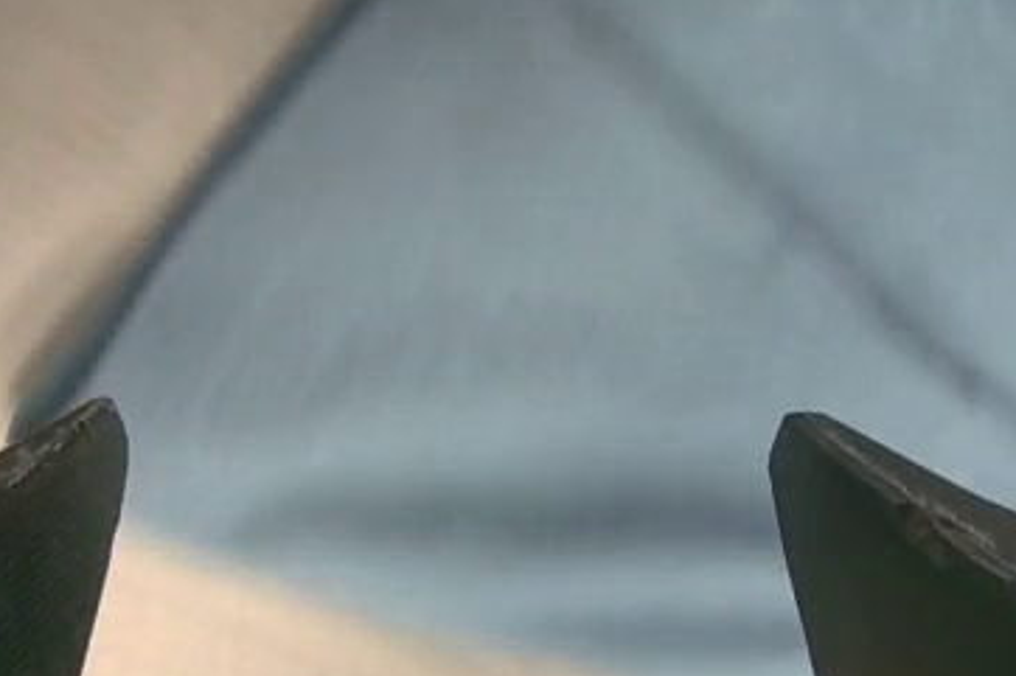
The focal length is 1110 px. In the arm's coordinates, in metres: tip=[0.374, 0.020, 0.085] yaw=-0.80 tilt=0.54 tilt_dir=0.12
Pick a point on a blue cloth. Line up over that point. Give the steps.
Blue cloth: at (877, 54)
Spot straight below the gripper: (332, 229)
Error right in the picture ≈ 0.118 m
Error up in the picture ≈ 0.026 m
Picture right, in the arm's axes = (cos(yaw), sin(yaw)) = (cos(-0.80), sin(-0.80)) = (0.697, -0.717)
Picture up, in the arm's axes = (-sin(yaw), cos(yaw)) = (0.717, 0.697)
Move = error right * picture right + error up * picture up = 0.118 * (0.697, -0.717) + 0.026 * (0.717, 0.697) = (0.101, -0.066) m
Goal = tip + move = (0.374, 0.020) + (0.101, -0.066) = (0.475, -0.046) m
Distance to move = sqrt(0.101^2 + (-0.066)^2) = 0.121 m
Lined up already (within 0.02 m)? 0.121 >= 0.02, so no
